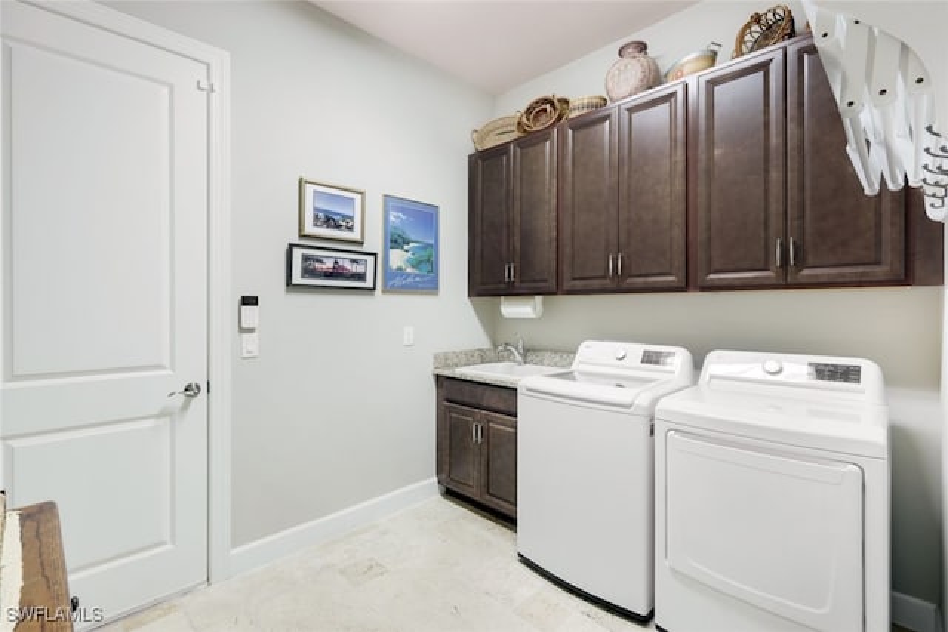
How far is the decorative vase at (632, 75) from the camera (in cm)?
231.1
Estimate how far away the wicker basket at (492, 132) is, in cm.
295.1
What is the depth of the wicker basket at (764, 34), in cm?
190.8
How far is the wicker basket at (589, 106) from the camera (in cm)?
245.3
